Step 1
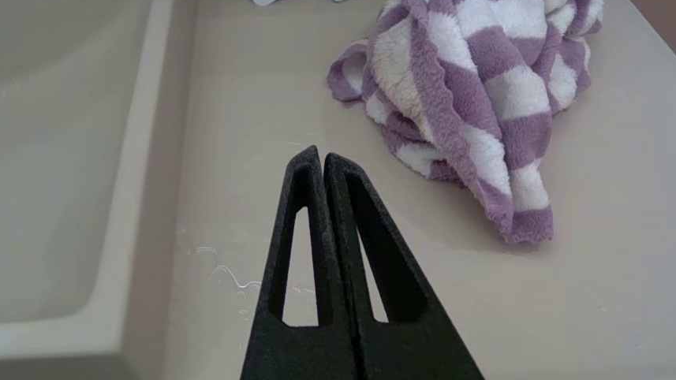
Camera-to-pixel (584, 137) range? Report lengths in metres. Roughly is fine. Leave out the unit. 0.36
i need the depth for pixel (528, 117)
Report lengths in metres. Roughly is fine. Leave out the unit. 0.29
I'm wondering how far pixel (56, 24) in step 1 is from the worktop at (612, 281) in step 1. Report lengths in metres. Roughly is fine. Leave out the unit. 0.42
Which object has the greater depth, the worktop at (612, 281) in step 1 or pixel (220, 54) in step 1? pixel (220, 54) in step 1
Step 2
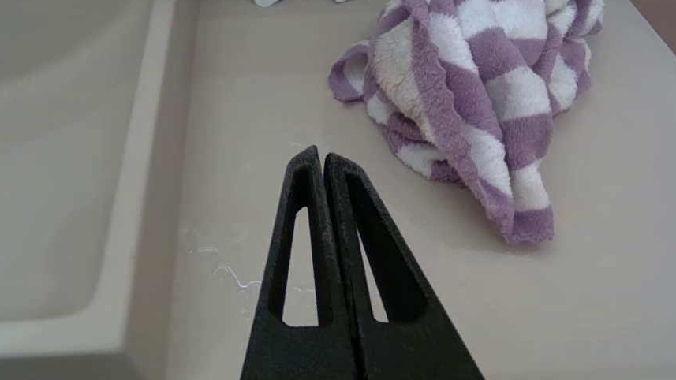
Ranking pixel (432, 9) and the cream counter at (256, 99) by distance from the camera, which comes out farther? cream counter at (256, 99)
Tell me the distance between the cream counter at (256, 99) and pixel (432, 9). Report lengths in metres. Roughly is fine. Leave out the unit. 0.14
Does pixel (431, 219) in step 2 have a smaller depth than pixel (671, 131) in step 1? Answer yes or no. yes
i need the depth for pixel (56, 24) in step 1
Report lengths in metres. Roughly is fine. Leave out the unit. 0.38
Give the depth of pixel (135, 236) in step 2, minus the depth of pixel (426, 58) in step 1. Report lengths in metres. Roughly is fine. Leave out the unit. -0.05
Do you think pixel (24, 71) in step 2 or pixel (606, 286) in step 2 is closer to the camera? pixel (606, 286) in step 2
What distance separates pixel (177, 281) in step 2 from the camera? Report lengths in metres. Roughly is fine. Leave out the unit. 0.28
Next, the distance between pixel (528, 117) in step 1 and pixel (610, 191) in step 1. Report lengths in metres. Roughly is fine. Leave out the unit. 0.09
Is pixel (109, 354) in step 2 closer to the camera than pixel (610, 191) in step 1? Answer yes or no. yes
